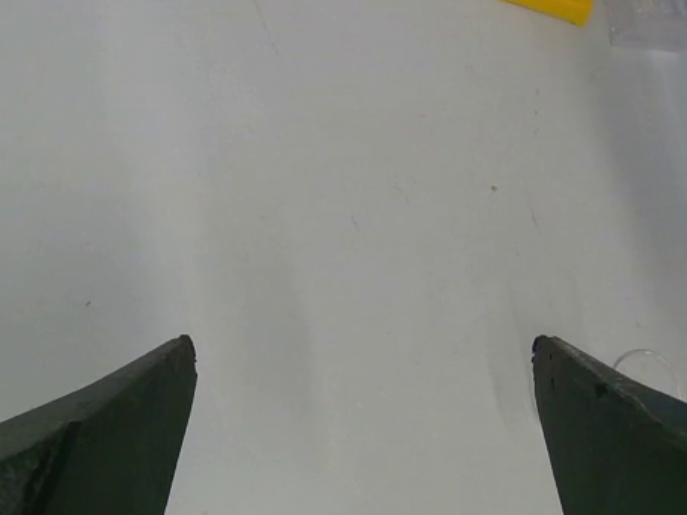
- how about the spot at pixel <598, 289>, is it farther than 20 centimetres from the camera
- yes
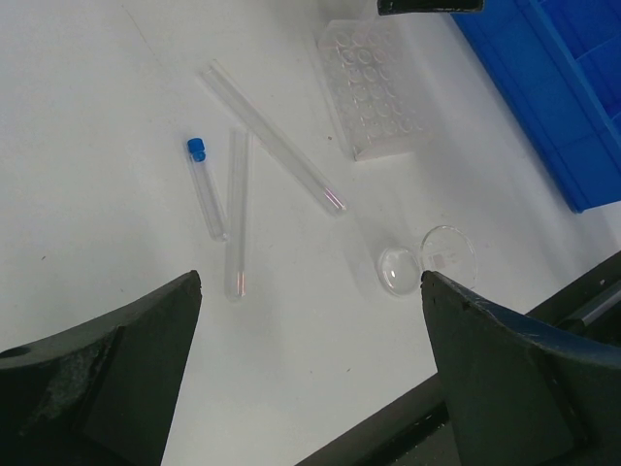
- how about the spot at pixel <321, 294>, is it farther than 20 centimetres from the camera
- yes
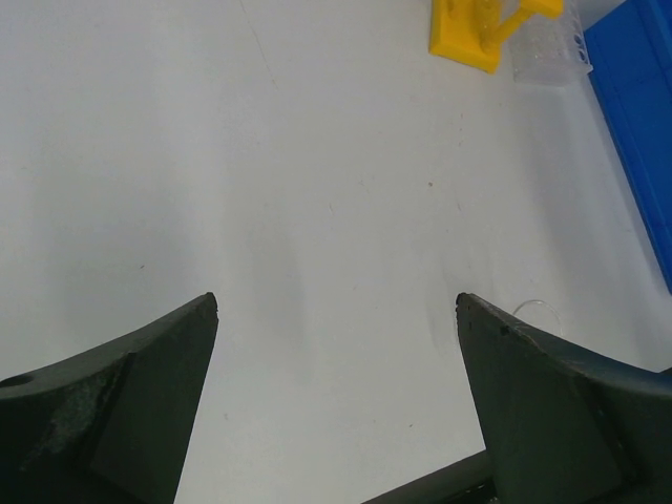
- how about the spot at pixel <256, 273>, is it farther than 10 centimetres from the camera
- yes
